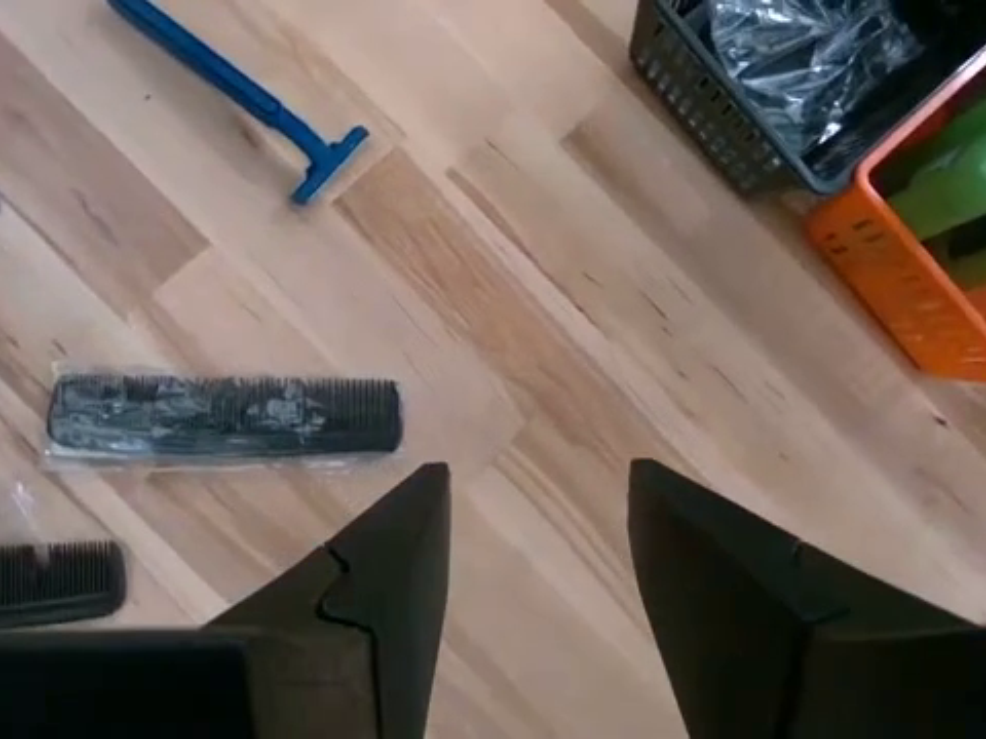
Query: In which direction, right or left, would the wrapped comb seen at (226, 413) travel across the frame if it were taken away from the middle?
Result: left
Query: Shifting the gripper to the camera's left: is that moving closer to the wrapped comb seen at (226, 413)?
Result: yes
Query: Camera's-eye view: which sideways move, left or right, would risk hitting the razor seen at (237, 93)?
Result: left
